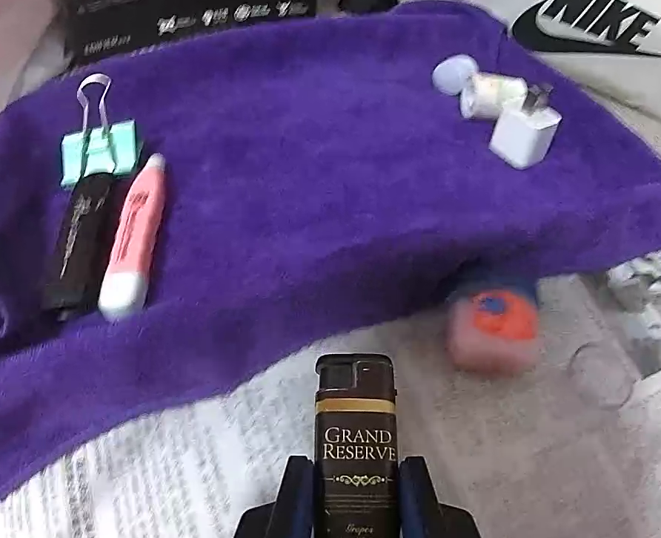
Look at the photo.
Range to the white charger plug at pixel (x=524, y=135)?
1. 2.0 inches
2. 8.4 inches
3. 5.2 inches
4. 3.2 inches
2
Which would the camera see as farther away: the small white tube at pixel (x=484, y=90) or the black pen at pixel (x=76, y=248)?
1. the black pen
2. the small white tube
2
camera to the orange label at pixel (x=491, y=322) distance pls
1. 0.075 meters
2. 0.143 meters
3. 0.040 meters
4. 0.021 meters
2
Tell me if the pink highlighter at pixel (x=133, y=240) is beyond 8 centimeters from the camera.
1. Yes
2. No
1
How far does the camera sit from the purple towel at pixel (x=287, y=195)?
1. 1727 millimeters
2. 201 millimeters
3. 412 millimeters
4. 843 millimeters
2
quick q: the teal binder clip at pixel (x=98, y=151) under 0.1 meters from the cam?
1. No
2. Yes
1
